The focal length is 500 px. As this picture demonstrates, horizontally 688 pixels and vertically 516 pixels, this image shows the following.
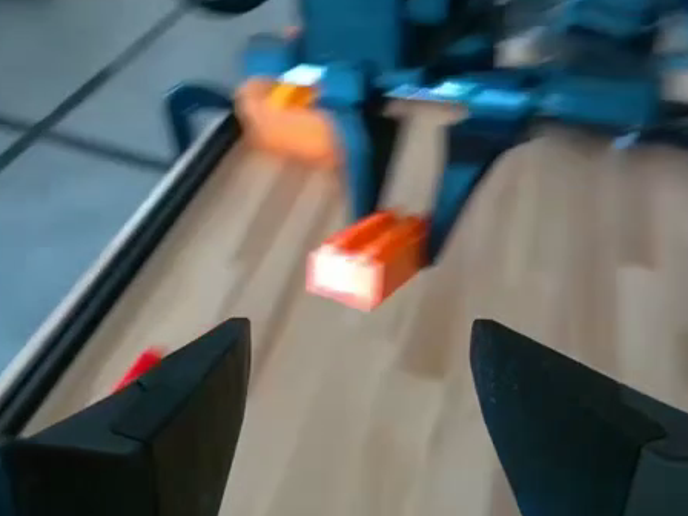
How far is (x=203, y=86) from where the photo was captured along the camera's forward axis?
533mm

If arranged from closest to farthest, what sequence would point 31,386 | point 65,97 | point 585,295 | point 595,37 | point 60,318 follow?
point 595,37 → point 31,386 → point 60,318 → point 585,295 → point 65,97

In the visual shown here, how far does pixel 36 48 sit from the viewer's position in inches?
91.07

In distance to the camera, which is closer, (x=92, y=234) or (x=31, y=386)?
(x=31, y=386)

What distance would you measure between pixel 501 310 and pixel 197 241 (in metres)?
0.275

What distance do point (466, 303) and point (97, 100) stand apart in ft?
6.940

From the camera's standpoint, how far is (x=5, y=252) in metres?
1.514

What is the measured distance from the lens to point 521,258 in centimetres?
45.8

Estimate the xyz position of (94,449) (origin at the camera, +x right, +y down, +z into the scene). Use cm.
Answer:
(-2.9, 2.2, 5.5)

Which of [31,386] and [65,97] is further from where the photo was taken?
[65,97]

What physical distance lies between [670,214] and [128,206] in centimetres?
156.8

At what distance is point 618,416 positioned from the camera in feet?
0.218

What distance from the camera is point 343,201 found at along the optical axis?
49.5 centimetres

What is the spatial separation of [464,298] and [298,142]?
9.23 inches

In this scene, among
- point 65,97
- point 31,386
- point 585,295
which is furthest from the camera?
point 65,97

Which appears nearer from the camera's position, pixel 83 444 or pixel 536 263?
pixel 83 444

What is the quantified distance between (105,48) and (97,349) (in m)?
2.436

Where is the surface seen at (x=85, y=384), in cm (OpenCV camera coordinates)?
(-19.2, 9.4, 36.0)

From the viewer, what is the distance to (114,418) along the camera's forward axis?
0.062 meters

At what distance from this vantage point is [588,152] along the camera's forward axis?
560 mm

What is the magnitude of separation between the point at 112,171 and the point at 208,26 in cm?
114.0

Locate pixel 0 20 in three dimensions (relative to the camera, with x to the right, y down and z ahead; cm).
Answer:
(-177.1, -122.4, 246.8)

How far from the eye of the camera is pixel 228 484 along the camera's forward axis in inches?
12.67
